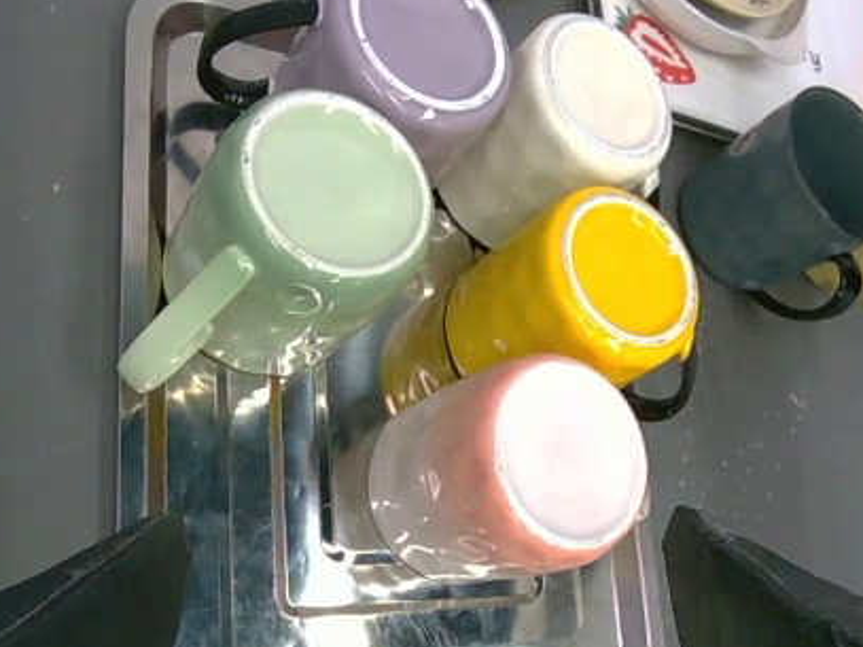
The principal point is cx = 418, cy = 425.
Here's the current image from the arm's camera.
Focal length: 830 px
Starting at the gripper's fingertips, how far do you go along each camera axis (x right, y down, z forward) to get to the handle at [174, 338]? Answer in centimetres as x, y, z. (-8.5, -4.9, 13.7)
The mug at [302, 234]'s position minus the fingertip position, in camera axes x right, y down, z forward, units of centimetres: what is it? (-4.0, -8.3, 12.7)
